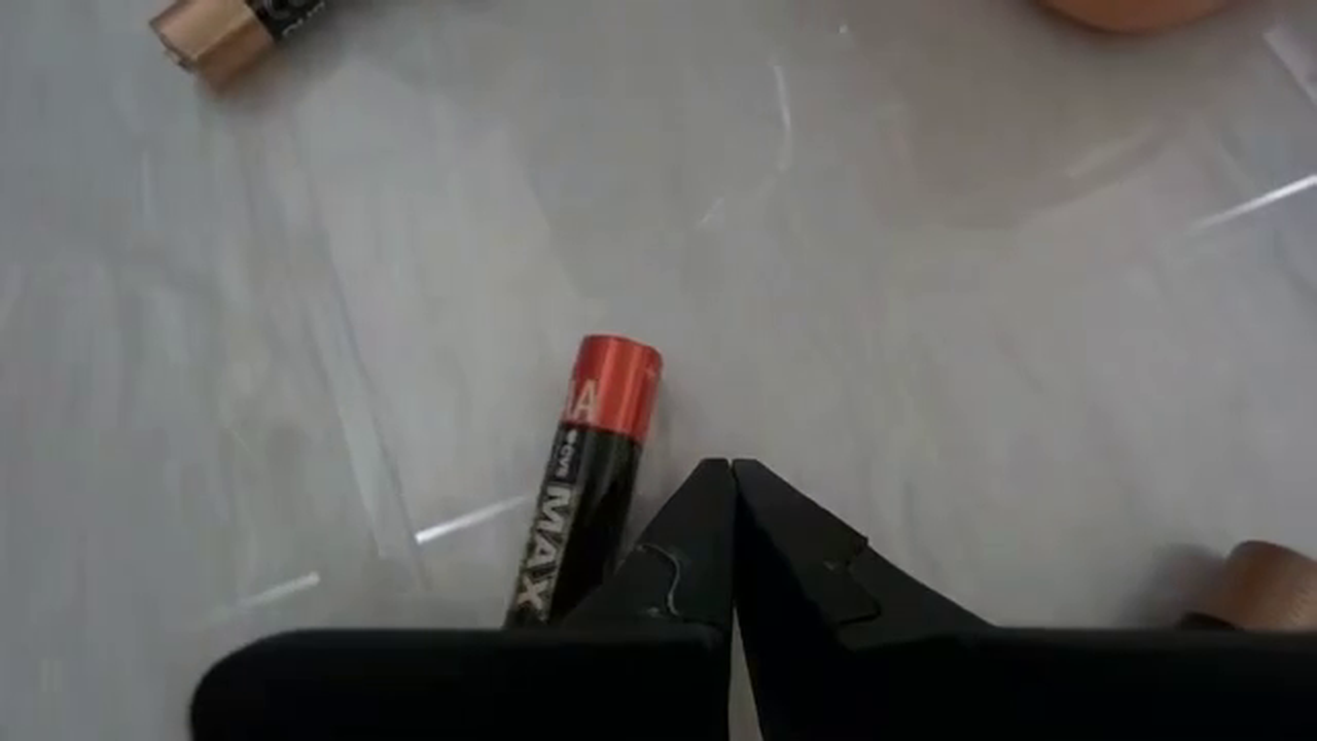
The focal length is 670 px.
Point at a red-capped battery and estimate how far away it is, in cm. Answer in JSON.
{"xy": [587, 474], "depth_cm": 10.2}
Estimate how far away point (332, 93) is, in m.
0.134
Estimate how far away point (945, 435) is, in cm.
11.6
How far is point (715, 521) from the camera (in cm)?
8.1
